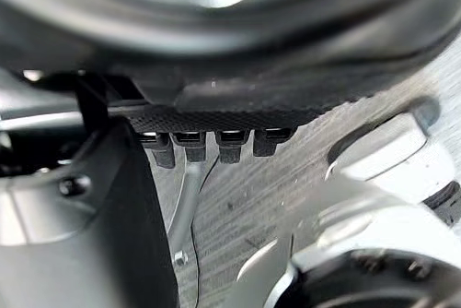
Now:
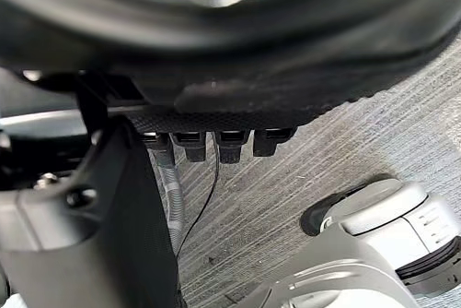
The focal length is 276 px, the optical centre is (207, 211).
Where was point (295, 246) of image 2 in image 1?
[320, 185]
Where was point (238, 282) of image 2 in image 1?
[259, 226]
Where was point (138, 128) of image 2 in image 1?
on the gripper
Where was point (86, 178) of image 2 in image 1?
on the gripper
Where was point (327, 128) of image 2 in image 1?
hidden
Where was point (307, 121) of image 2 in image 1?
on the gripper
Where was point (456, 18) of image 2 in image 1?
on the gripper
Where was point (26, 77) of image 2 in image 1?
on the gripper
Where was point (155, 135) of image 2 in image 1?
on the gripper
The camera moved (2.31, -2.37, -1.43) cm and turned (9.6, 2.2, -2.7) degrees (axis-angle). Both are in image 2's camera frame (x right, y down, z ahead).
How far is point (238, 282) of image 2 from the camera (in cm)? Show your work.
In image 1: (259, 226)
Lens distortion: small
Corrected for the turn = (259, 226) rotated by (-9.6, -2.2, 2.7) degrees = (247, 275)
Disparity in x = 247 - 238 = 9 px, too small to triangulate
Estimated depth ≈ 74.8 cm
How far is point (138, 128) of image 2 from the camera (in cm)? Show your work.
In image 1: it moves with the camera, so can't triangulate
Estimated depth ≈ 9.6 cm
